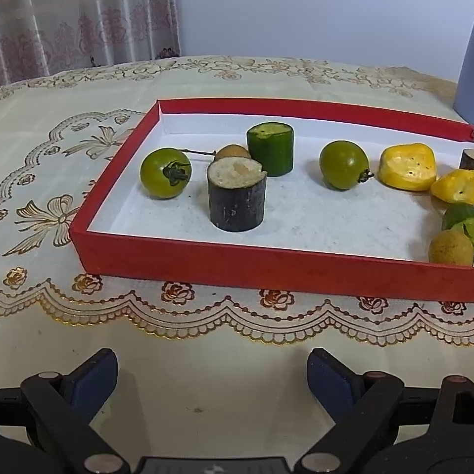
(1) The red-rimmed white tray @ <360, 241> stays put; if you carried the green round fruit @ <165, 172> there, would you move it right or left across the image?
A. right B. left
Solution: A
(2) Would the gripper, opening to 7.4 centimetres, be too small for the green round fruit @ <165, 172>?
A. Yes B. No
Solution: B
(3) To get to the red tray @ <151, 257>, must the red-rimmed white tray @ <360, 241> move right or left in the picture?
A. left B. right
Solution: A
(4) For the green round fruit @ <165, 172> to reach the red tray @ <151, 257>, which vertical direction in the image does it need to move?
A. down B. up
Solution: A
